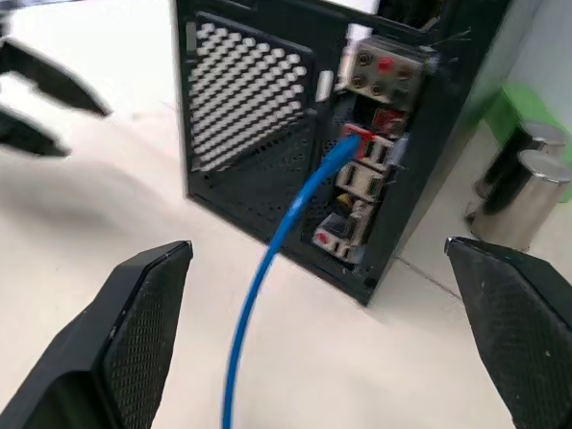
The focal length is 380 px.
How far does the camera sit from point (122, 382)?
6.2cm

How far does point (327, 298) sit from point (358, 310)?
0.024 meters

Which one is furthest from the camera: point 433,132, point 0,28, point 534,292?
point 0,28

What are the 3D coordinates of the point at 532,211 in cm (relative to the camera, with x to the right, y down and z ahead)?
(21.1, -0.3, 32.4)

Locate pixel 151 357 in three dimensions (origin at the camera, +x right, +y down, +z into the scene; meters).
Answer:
(-0.026, 0.028, 0.073)

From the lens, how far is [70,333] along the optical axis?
0.061 m

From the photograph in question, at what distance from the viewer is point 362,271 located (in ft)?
0.895

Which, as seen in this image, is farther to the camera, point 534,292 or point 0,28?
point 0,28

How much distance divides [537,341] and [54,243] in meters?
0.304

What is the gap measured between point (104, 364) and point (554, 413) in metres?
0.073

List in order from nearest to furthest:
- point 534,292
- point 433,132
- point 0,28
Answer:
point 534,292 < point 433,132 < point 0,28

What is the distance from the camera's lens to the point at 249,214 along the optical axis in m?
0.310

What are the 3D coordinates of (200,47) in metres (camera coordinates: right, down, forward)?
(-0.055, -0.107, 0.241)

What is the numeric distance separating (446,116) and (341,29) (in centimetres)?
6.7

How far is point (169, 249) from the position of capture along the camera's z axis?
0.298ft

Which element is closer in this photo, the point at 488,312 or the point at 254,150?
the point at 488,312

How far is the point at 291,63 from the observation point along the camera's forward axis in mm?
211

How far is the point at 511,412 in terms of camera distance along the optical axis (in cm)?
7.4

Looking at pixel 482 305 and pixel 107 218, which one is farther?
pixel 107 218

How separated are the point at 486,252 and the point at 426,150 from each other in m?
0.126

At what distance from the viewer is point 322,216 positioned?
0.879ft

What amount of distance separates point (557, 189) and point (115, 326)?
35.3cm

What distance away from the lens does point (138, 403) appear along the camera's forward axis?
2.63 inches
